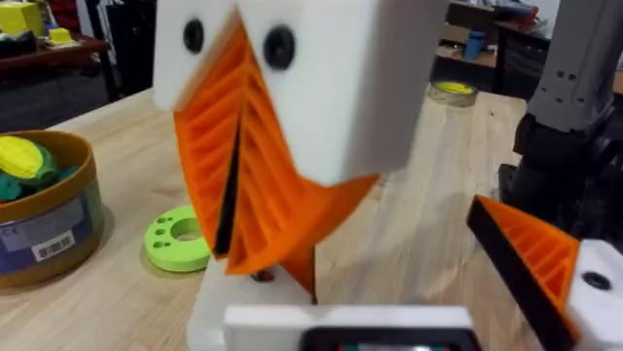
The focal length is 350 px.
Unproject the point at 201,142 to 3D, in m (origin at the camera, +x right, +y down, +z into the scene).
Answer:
(-0.040, -0.014, 0.134)

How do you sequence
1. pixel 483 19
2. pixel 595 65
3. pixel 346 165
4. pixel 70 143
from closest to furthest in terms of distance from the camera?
1. pixel 346 165
2. pixel 595 65
3. pixel 70 143
4. pixel 483 19

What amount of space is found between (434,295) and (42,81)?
147.58 inches

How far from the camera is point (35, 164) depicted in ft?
1.018

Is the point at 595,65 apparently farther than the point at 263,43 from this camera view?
Yes

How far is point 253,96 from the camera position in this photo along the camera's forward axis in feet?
0.365

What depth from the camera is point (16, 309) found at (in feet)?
1.005

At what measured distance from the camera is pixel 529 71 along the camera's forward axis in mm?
1385

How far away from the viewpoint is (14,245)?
0.949ft

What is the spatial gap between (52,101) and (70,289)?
9.893 feet

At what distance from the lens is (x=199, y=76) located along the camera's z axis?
12.6 centimetres

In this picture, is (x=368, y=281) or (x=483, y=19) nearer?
(x=368, y=281)

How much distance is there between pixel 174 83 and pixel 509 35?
1707 millimetres

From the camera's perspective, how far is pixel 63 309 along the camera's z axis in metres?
0.309

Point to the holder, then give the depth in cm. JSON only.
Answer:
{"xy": [219, 296], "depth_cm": 14.7}

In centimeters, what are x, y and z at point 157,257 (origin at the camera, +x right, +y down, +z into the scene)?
(-14.7, 7.6, 34.3)

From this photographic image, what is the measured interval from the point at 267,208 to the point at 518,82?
164.7 centimetres

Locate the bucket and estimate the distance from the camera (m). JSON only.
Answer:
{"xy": [49, 224], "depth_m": 0.301}

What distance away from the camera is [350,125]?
84 mm
